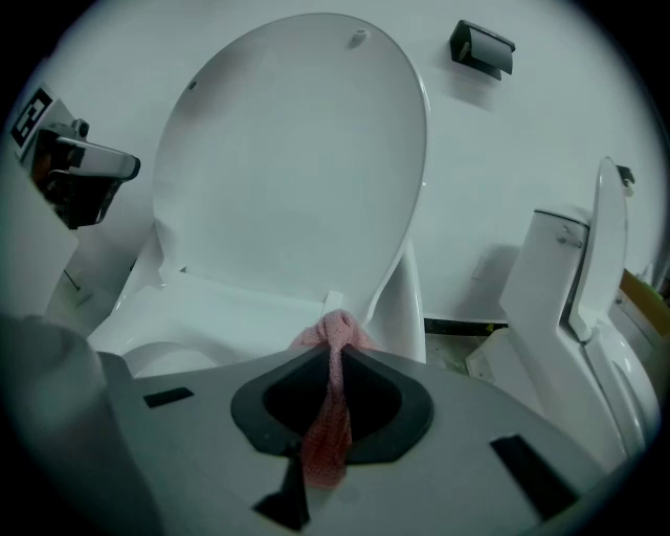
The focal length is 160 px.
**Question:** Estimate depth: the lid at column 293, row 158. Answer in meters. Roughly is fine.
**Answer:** 0.14 meters

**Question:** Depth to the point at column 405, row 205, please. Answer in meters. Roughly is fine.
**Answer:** 0.12 meters

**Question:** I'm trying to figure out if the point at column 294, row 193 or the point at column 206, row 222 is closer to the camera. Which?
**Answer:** The point at column 294, row 193

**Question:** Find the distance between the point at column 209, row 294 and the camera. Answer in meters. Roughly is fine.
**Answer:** 0.15 meters

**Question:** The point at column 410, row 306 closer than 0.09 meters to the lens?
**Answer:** No

